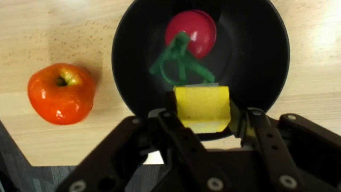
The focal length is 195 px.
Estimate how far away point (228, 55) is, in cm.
24.4
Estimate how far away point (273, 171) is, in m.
0.071
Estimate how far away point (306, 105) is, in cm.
26.7
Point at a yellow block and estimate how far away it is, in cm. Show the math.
Position in the image: (203, 108)
Edges: (177, 111), (230, 108)
Size in pixels = sqrt((230 - 177)**2 + (111 - 108)**2) = 53 px
Actual size ~ 4.1 cm
Depth = focal length * actual size / size in pixels = 195 * 4.1 / 53 = 15.1 cm
